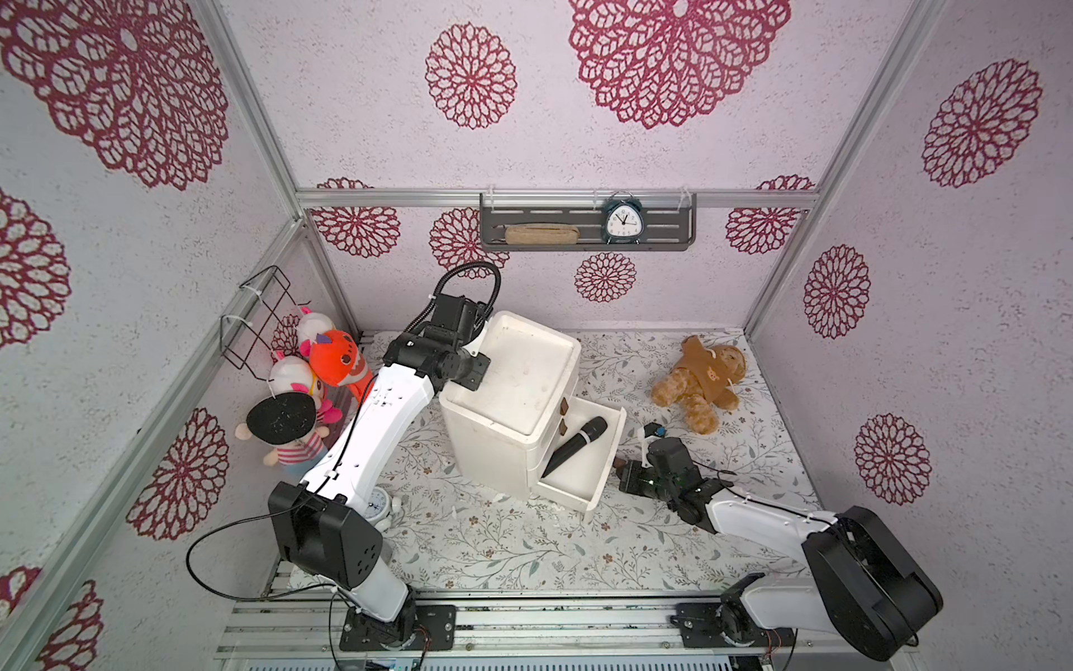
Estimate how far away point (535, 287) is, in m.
1.167
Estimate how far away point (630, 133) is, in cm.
85.9
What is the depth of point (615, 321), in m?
1.270
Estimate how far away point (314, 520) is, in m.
0.481
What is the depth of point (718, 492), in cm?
64.7
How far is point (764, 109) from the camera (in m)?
0.829
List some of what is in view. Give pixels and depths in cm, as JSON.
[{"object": "white plush doll striped shirt", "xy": [287, 373], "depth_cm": 87.0}, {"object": "teal alarm clock", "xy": [623, 220], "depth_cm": 91.5}, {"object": "aluminium mounting rail", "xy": [245, 629], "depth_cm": 76.6}, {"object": "black haired plush doll", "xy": [285, 421], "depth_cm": 78.0}, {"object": "pink eared white plush", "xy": [311, 324], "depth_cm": 96.7}]
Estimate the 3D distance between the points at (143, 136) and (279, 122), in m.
0.293
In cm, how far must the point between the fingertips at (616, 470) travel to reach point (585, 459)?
8.9
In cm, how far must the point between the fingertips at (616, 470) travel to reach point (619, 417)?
12.3
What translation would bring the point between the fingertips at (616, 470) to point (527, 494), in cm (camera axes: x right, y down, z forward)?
-19.6, 5.2, -0.3
